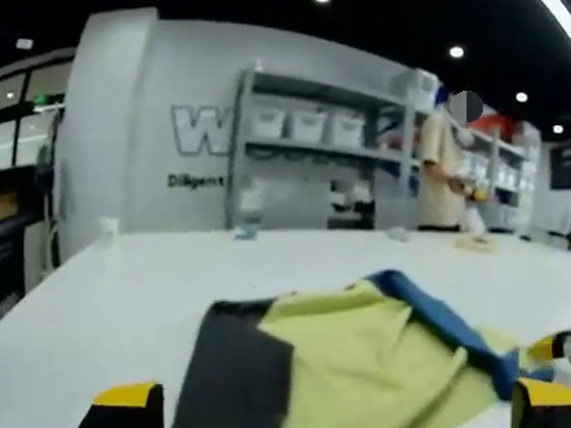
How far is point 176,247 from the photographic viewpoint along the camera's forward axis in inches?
32.87

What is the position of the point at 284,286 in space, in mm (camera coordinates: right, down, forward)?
(-4, 137, 544)

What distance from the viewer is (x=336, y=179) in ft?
10.12

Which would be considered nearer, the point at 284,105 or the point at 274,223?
the point at 274,223

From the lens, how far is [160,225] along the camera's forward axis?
2589 mm

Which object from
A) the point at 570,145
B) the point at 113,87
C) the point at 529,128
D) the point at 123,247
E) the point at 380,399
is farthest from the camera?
the point at 529,128

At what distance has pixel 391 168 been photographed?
324.8cm

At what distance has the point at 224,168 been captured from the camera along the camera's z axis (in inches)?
107.24

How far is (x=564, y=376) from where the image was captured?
7.68 inches

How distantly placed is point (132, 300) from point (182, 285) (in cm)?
10.9

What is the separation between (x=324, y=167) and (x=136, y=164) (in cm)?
187.1

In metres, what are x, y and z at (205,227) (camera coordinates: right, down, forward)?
(-0.764, 0.114, 2.728)

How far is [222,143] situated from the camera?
2690 mm

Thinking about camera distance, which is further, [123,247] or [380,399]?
[123,247]

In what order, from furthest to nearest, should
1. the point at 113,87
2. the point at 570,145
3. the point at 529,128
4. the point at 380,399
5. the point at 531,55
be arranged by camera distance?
the point at 529,128
the point at 531,55
the point at 113,87
the point at 570,145
the point at 380,399

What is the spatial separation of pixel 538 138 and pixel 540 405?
5.88 metres

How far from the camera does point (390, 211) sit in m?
2.40

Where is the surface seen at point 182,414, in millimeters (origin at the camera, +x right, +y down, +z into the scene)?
(-96, 160, 192)

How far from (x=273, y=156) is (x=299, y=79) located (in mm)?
836

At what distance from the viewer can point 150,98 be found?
2405 millimetres

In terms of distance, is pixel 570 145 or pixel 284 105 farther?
pixel 284 105

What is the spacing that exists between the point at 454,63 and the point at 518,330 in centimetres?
435.1

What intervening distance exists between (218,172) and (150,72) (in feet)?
4.11
